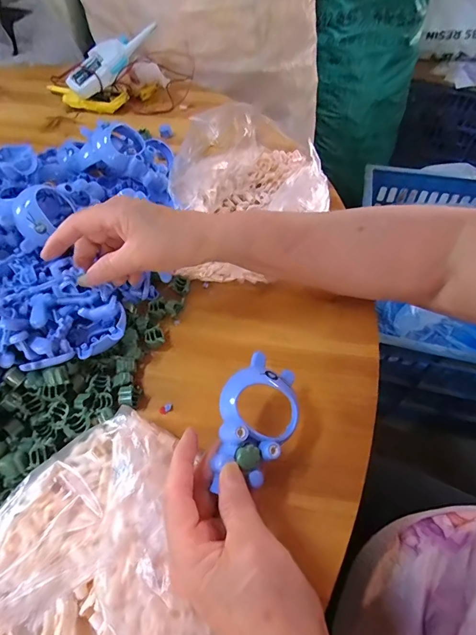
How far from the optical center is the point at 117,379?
1.010 feet

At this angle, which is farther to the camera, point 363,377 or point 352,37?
point 352,37

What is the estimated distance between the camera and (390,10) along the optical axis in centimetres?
114.5

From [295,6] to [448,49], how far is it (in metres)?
1.24

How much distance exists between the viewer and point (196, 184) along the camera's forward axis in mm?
447

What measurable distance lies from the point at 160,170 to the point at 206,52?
0.42m

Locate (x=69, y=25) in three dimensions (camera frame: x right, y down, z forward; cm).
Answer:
(-45.9, -79.7, 99.0)

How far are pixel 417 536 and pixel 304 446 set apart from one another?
0.544 feet

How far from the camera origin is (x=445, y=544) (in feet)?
1.05

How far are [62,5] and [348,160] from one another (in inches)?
41.66

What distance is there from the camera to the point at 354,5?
116.6cm

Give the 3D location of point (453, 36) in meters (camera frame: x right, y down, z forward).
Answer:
(0.877, -1.141, 1.475)

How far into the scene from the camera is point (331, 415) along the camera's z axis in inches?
11.78

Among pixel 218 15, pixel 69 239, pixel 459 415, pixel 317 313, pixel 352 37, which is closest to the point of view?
pixel 69 239

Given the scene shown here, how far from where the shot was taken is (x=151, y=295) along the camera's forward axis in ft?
1.21

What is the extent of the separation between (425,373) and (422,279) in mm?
586

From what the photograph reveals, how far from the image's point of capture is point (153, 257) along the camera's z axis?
0.28 m

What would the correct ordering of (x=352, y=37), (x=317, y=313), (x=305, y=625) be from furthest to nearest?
(x=352, y=37), (x=317, y=313), (x=305, y=625)

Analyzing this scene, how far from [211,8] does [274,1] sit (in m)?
0.12

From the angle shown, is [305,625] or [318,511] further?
[318,511]

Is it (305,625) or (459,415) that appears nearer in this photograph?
(305,625)

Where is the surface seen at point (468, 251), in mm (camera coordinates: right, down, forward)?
(180, -52, 284)

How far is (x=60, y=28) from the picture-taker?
87.4 cm
